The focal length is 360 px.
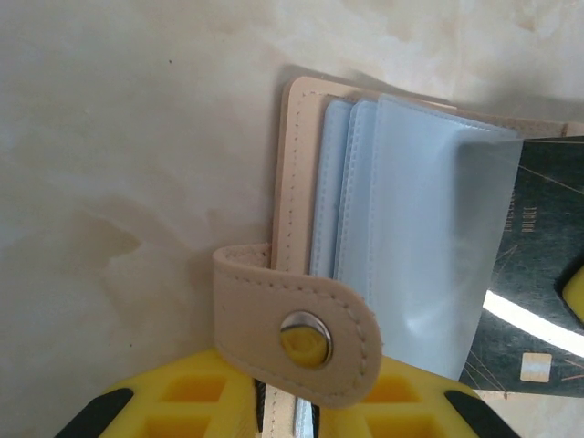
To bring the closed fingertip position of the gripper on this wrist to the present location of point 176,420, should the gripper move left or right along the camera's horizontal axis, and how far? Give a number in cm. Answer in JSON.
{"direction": "left", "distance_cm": 1.9}

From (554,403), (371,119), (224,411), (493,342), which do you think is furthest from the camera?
(554,403)

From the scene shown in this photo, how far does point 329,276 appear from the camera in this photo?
9.4 cm

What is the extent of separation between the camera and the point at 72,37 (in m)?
0.067

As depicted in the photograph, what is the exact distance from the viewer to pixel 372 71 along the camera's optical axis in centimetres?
9.7

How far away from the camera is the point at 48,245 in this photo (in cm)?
7.1

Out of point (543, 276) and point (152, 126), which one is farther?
point (543, 276)

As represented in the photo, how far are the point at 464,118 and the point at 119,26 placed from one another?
9.1cm

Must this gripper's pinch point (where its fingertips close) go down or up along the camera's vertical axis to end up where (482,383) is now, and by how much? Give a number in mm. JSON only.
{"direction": "down", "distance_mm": 19}

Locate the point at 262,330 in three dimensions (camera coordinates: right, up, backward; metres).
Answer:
(-0.004, -0.020, -0.065)

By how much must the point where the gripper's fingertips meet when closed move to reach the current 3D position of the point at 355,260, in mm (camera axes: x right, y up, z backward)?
(17, 24, -1)

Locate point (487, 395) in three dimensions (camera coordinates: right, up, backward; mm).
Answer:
(87, -75, -153)

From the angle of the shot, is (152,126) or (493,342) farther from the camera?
(493,342)

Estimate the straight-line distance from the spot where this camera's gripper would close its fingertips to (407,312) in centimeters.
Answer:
3.6

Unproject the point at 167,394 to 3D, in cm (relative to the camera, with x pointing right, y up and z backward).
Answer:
(-2.2, -3.2, -6.6)

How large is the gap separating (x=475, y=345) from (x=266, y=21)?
11.2 cm

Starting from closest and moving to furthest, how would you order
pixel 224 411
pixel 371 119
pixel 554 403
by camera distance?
pixel 224 411 < pixel 371 119 < pixel 554 403

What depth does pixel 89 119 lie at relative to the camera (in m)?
0.070

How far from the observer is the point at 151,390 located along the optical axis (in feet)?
0.209

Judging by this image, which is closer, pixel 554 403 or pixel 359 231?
pixel 359 231

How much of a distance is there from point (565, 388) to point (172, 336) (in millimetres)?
128

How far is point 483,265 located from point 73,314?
111 mm

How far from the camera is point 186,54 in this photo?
0.249 ft

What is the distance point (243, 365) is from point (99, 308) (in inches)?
1.37

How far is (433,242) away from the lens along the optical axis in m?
0.104

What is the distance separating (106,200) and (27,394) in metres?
0.044

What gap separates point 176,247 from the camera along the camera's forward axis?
83 mm
